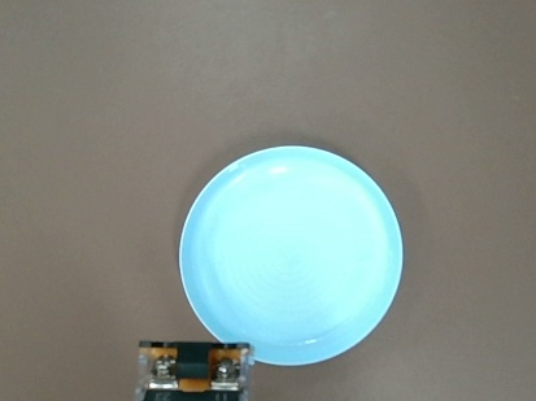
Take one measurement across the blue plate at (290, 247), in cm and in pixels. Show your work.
Real size ≈ 18.5 cm
Edge pixels: (193, 205), (389, 303)
Apparent size = √((389 - 193)² + (303 - 205)²) = 219 px
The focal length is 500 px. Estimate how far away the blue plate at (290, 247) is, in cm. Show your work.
Distance = focal length · real size / apparent size = 500 · 18.5 / 219 = 42.2 cm
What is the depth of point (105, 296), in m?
0.453
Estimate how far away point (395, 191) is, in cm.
42.6
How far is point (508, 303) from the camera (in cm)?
44.0
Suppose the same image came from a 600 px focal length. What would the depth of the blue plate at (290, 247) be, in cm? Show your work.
Distance = focal length · real size / apparent size = 600 · 18.5 / 219 = 50.7 cm
